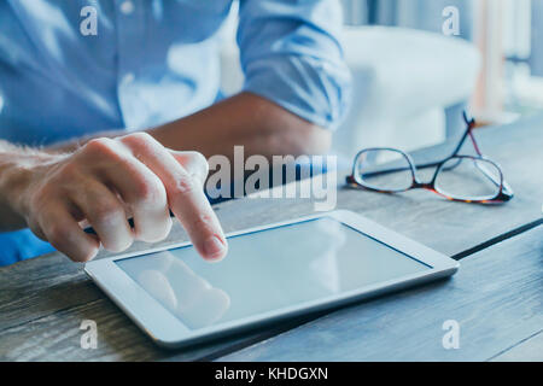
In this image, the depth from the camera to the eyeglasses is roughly 0.788 metres.
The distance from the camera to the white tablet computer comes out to 0.607 metres.
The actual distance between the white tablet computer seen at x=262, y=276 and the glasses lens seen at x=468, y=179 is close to 0.256 metres.
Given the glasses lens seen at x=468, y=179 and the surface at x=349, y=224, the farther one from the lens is the glasses lens seen at x=468, y=179.
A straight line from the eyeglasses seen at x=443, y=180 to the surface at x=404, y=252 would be 0.174 metres long.
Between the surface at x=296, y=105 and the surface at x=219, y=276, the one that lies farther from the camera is the surface at x=296, y=105.
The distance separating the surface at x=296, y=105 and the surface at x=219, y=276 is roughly 0.335 metres.
